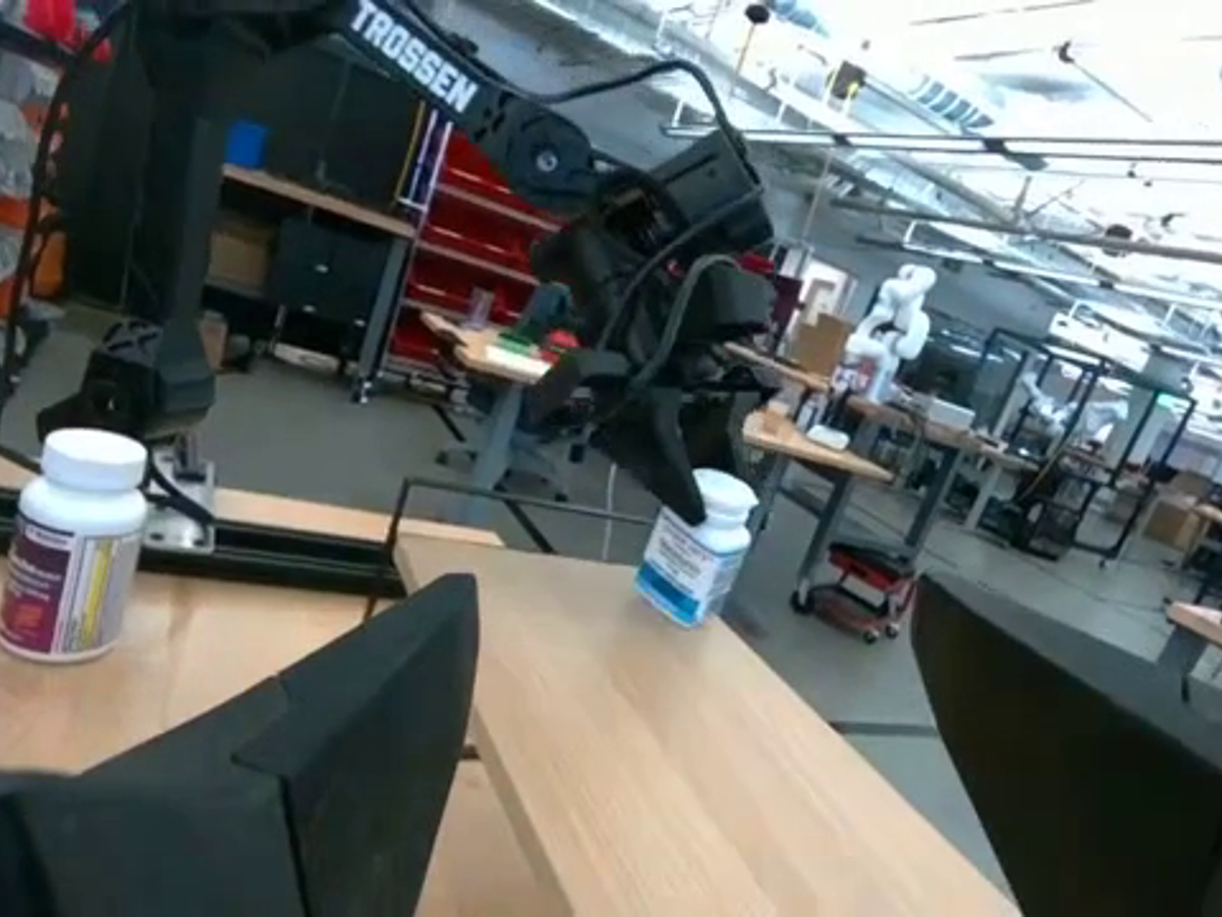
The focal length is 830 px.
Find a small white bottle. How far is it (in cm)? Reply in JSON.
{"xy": [693, 551], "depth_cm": 46.7}
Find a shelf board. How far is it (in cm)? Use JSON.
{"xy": [439, 250], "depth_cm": 409.4}
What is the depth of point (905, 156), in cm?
492.9
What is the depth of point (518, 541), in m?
3.282
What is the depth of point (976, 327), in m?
5.120
